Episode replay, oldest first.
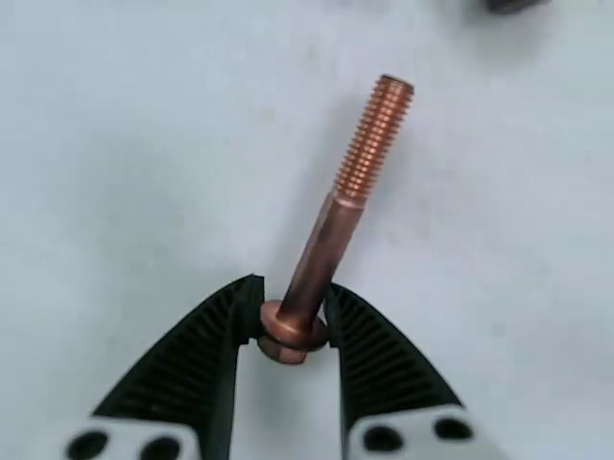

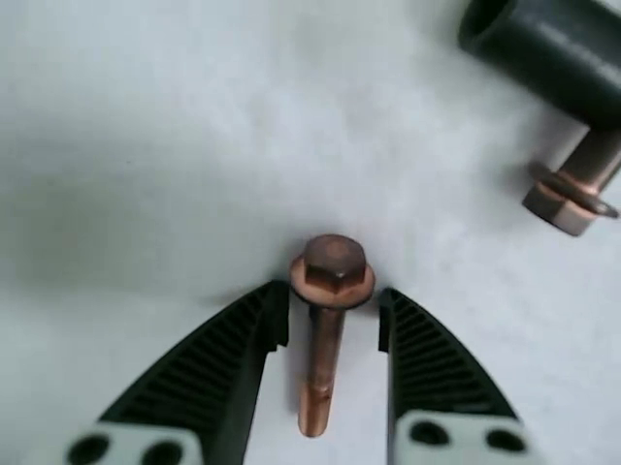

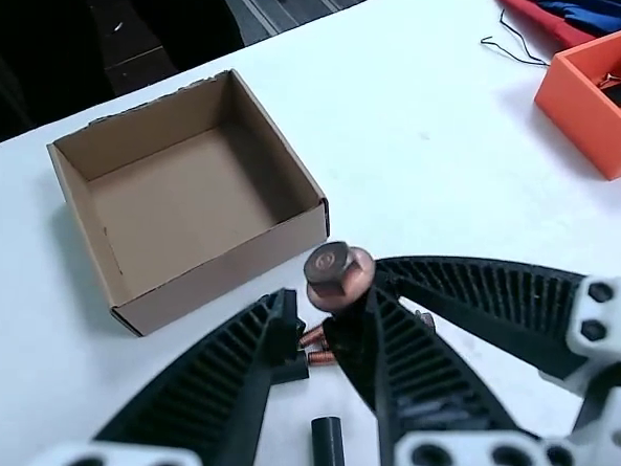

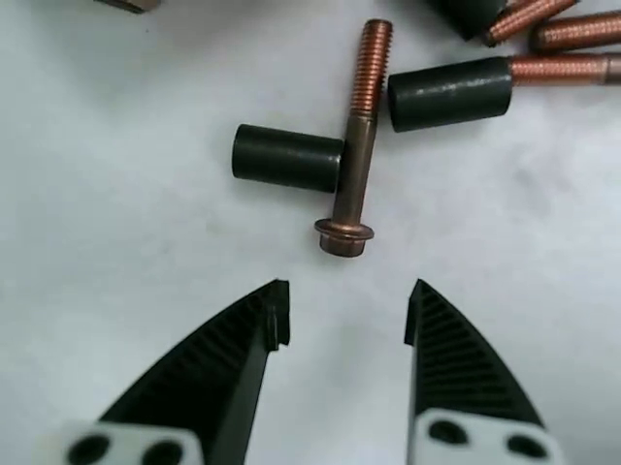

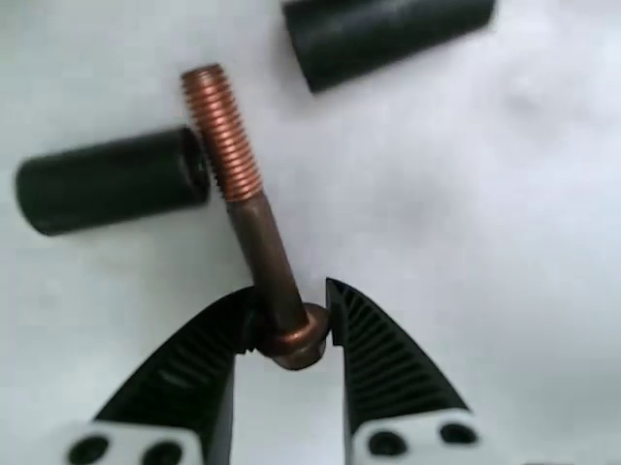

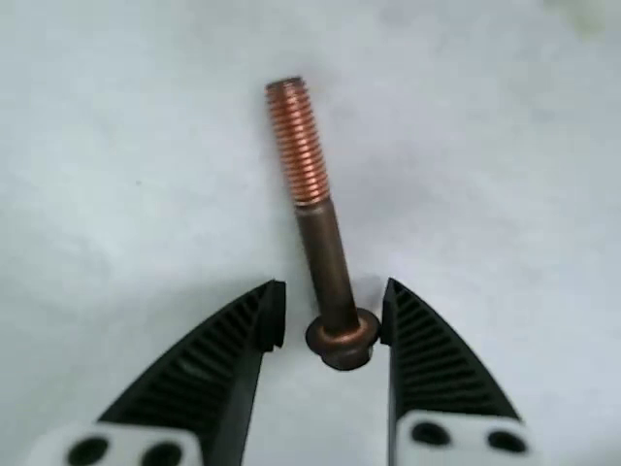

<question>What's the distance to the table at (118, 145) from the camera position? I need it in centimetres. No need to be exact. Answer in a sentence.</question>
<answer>The distance from the camera to the table at (118, 145) is 11 cm.</answer>
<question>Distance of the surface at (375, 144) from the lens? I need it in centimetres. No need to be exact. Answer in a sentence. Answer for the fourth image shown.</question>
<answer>The picture puts the surface at (375, 144) at a depth of 15 cm.</answer>
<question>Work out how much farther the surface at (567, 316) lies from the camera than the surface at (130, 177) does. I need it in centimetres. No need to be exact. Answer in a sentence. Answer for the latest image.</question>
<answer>The difference in camera distance, the surface at (567, 316) minus the surface at (130, 177), is 3 cm.</answer>
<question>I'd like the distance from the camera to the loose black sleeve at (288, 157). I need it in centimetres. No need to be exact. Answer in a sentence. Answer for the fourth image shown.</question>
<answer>Relative to the camera, the loose black sleeve at (288, 157) sits at a depth of 14 cm.</answer>
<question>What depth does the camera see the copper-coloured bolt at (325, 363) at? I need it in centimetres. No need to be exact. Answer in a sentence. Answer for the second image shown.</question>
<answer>The copper-coloured bolt at (325, 363) sits 12 cm from the camera.</answer>
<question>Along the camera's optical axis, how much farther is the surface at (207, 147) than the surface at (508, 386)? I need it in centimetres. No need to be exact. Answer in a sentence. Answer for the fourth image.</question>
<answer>The camera's distance to the surface at (207, 147) is greater than its distance to the surface at (508, 386) by 7 cm.</answer>
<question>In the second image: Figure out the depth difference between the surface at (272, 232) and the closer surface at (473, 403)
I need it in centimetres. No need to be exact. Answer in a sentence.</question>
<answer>Along the optical axis, the surface at (272, 232) is offset behind the surface at (473, 403) by 3 cm.</answer>
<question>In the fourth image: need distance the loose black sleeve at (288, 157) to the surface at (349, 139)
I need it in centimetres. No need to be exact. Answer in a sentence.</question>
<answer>Measured point to point, the loose black sleeve at (288, 157) and the surface at (349, 139) are 2 cm apart.</answer>
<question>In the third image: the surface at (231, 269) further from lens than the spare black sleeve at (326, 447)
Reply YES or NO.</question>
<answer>YES</answer>
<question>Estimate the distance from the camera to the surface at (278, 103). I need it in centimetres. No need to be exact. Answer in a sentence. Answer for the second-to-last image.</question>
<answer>The surface at (278, 103) sits 10 cm from the camera.</answer>
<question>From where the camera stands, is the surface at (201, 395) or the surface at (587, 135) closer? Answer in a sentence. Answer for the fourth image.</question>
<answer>Between the surface at (201, 395) and the surface at (587, 135), the one more in the foreground is the surface at (201, 395).</answer>
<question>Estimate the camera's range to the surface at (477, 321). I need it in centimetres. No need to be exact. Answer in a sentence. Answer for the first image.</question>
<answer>The surface at (477, 321) is at a depth of 13 cm.</answer>
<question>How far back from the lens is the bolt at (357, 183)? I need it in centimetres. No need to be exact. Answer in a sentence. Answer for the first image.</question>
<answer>Relative to the camera, the bolt at (357, 183) sits at a depth of 11 cm.</answer>
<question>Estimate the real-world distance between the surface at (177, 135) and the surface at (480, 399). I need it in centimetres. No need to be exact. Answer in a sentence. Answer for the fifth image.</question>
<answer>The surface at (177, 135) and the surface at (480, 399) sit about 15 cm from each other.</answer>
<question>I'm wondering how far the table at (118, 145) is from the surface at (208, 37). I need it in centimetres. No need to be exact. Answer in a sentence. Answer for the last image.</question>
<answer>The distance of the surface at (208, 37) from the table at (118, 145) is about 3 cm.</answer>
